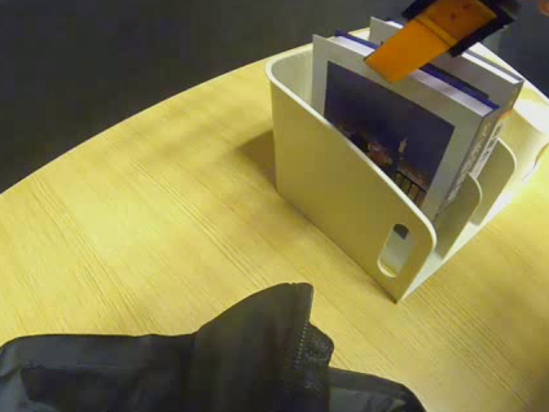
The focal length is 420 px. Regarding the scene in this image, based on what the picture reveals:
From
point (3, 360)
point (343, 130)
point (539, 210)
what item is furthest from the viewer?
point (539, 210)

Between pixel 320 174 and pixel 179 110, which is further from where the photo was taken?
pixel 179 110

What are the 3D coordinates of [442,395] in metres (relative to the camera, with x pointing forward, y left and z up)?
(0.349, -0.177, -0.198)

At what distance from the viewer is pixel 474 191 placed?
370 mm

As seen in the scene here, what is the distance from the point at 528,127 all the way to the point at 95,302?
551mm

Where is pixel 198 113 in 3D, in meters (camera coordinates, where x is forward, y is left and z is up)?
(0.640, 0.112, 0.171)

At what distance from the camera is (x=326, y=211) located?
45.2 cm

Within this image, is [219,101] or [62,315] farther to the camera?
[219,101]

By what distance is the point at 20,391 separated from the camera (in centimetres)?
27.2

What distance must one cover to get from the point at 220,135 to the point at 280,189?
15.3 cm

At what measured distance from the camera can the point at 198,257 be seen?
45.4 centimetres

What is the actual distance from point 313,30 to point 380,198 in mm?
520

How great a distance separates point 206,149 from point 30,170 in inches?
10.34

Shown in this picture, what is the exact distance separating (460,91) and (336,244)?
25.6 cm

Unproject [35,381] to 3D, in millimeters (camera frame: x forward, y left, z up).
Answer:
(283, 206, -165)

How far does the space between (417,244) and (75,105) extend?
1.536ft

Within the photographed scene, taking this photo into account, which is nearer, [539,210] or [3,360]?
[3,360]

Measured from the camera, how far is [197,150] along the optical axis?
580 mm

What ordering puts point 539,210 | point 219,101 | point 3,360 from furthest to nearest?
1. point 219,101
2. point 539,210
3. point 3,360

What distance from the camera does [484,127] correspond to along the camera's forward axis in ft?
0.892

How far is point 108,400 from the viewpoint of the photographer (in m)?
0.287

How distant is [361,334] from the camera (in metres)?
0.393

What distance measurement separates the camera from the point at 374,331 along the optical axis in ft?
1.300
